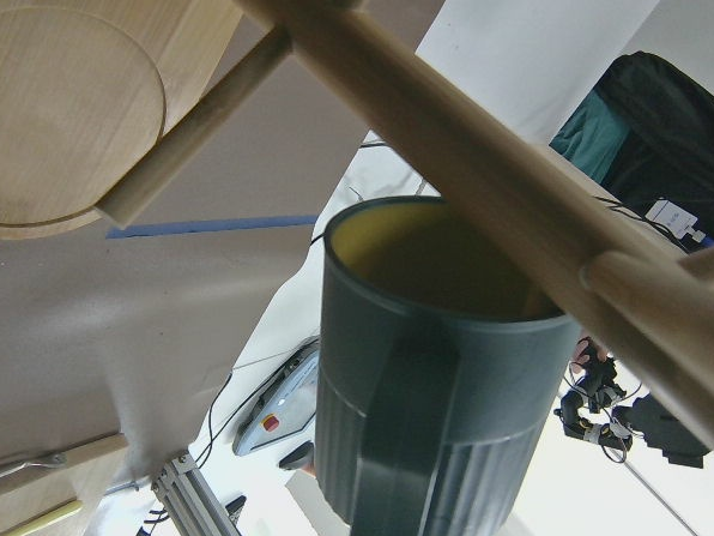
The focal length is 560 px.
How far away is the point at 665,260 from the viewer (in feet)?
0.396

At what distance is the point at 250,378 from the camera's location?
3.024 ft

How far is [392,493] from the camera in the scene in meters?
0.124

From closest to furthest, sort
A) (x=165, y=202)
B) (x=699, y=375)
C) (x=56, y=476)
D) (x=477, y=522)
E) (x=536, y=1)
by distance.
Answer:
(x=699, y=375), (x=477, y=522), (x=165, y=202), (x=56, y=476), (x=536, y=1)

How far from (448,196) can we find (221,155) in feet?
0.816

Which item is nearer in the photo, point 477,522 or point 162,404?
point 477,522

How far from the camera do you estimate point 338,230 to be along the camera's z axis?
0.175 m

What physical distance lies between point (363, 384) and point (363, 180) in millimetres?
579

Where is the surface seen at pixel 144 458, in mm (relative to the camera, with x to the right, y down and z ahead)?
(-237, 212, 618)

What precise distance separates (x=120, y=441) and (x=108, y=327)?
0.179 metres

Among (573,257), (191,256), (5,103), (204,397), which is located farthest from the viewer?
(204,397)

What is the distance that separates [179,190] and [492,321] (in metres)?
0.280

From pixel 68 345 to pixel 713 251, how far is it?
40.2 cm

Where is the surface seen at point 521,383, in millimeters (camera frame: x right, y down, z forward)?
(41, 29, 139)

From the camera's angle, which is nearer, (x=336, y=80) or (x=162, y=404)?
(x=336, y=80)

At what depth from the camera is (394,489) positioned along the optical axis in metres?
0.124

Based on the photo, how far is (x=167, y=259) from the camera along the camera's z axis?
1.322ft

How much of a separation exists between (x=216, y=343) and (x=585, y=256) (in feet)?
1.509

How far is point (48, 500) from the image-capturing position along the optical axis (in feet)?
1.681

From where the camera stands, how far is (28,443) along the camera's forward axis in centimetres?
45.4

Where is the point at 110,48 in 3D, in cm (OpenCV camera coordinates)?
(-11.4, -10.1, 25.7)

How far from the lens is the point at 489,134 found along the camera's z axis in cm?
14.0

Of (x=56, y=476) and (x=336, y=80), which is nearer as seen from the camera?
(x=336, y=80)
